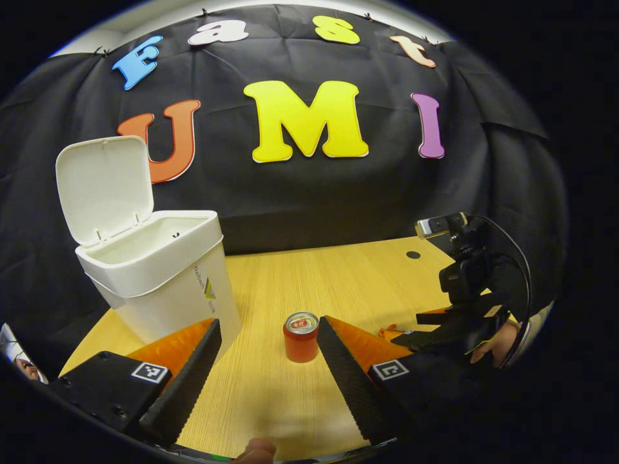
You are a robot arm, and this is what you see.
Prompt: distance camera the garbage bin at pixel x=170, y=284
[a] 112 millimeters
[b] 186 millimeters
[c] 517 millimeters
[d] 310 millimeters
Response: [b] 186 millimeters

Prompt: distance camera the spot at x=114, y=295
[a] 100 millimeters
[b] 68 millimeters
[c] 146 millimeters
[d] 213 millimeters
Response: [c] 146 millimeters

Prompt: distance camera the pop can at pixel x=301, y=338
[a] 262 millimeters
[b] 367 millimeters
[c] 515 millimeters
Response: [a] 262 millimeters

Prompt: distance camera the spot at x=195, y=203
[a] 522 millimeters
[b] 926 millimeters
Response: [a] 522 millimeters

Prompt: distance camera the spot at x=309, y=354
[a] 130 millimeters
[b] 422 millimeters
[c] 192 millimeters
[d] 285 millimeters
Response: [d] 285 millimeters

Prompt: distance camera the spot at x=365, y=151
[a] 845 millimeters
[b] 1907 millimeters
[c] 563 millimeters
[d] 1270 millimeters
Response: [c] 563 millimeters

